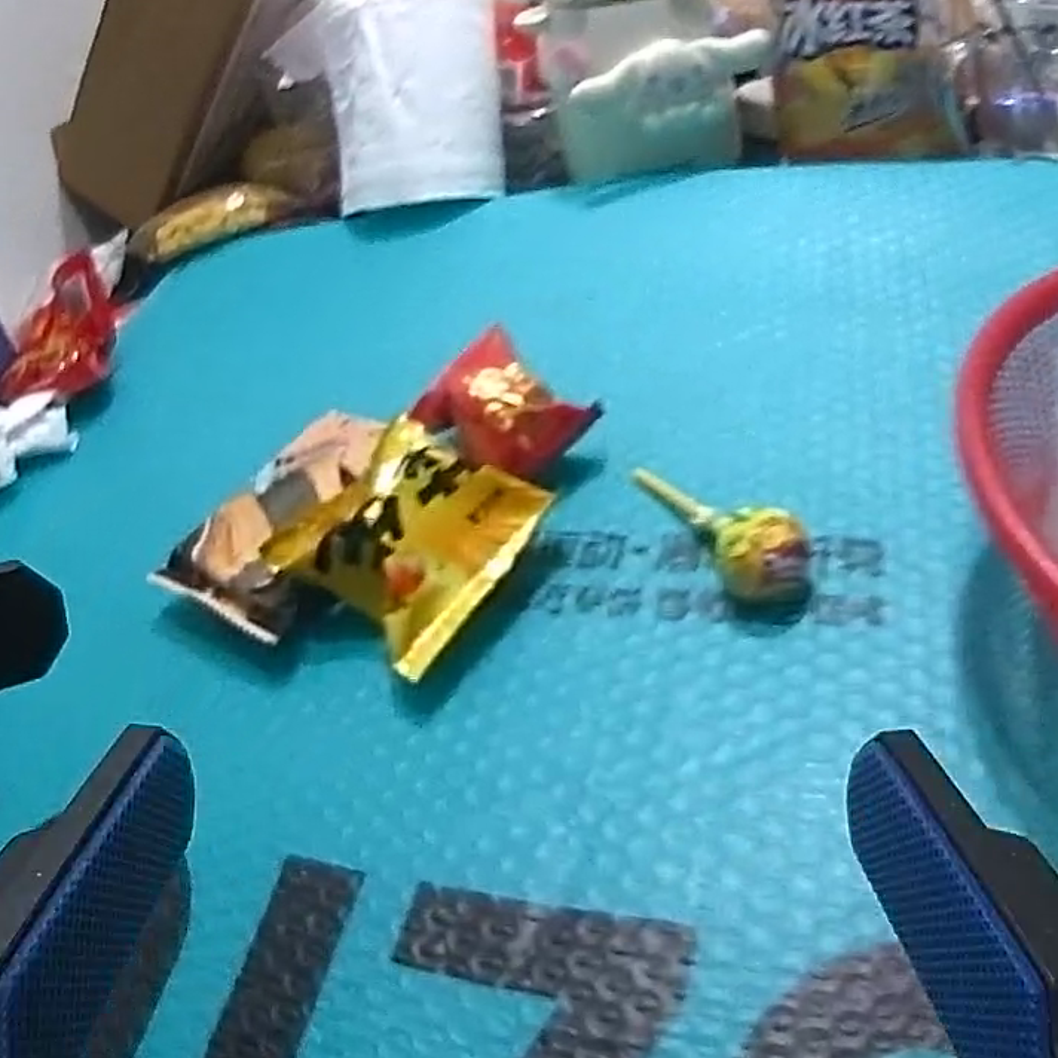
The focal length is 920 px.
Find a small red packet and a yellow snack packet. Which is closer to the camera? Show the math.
Small red packet: at (511, 424), depth: about 30.5 cm
Yellow snack packet: at (421, 537), depth: about 26.7 cm
Depths: 26.7 < 30.5
Closer: yellow snack packet
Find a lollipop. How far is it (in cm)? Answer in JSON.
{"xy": [760, 544], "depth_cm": 24.2}
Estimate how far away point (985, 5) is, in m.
0.34
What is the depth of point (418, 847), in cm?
22.3
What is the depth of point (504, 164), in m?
0.47
